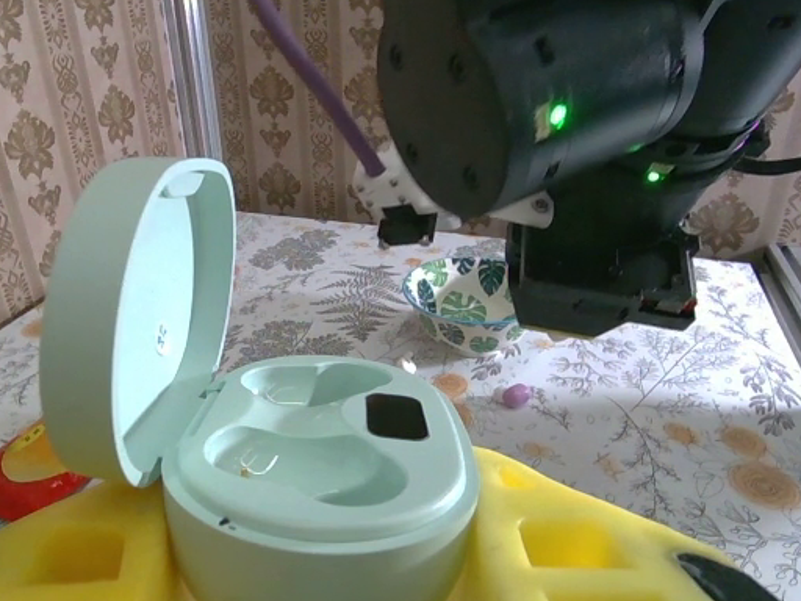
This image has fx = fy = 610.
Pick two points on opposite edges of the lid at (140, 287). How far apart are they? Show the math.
Physical size ~ 3.7 cm
Edges: (103, 478), (166, 159)
Size in pixels = sqrt((166 - 103)**2 + (478 - 159)**2) = 325 px
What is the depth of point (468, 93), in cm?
13.7
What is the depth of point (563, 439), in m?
0.430
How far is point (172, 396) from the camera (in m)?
0.092
